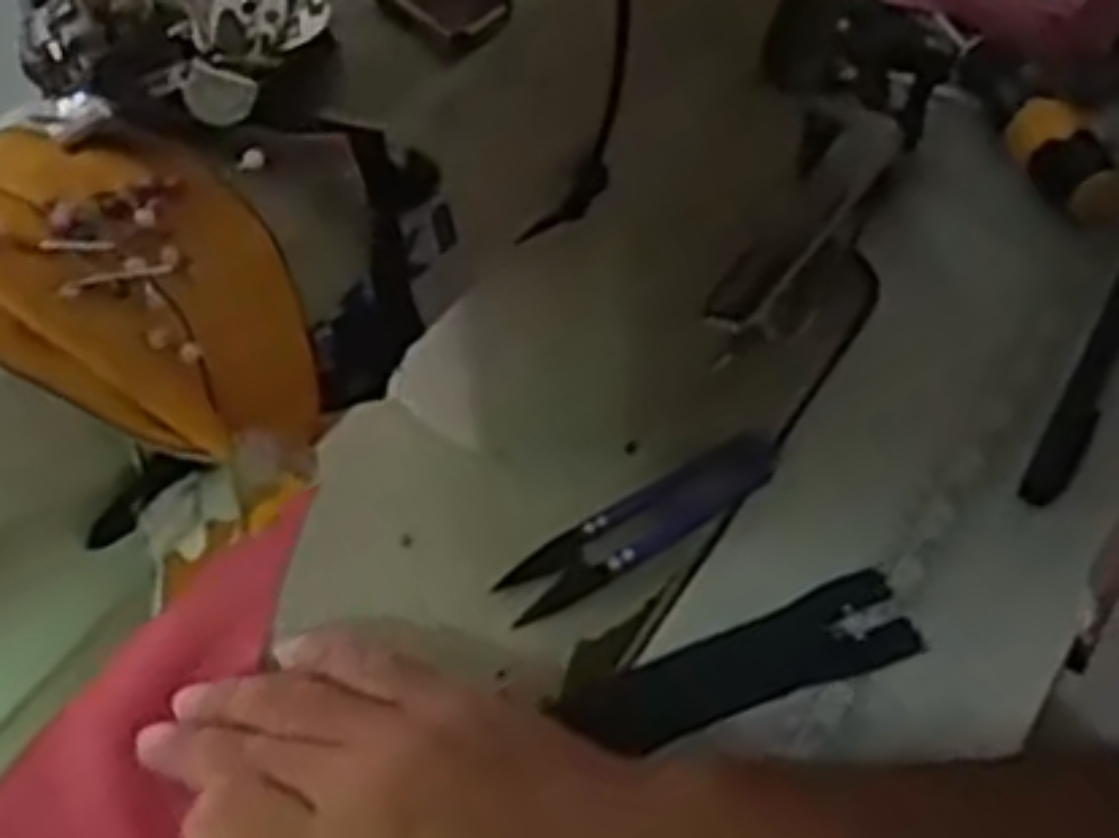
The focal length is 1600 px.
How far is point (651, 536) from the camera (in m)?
0.52
